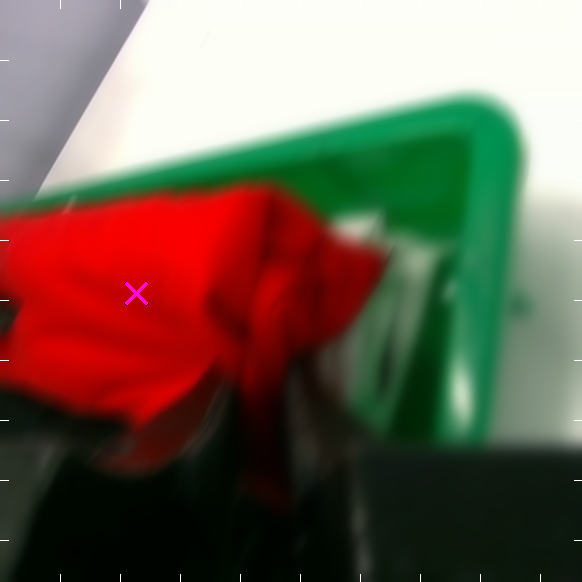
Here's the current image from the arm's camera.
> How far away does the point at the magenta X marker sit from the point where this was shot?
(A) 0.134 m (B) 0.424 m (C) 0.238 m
A
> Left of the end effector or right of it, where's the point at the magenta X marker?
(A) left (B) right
A
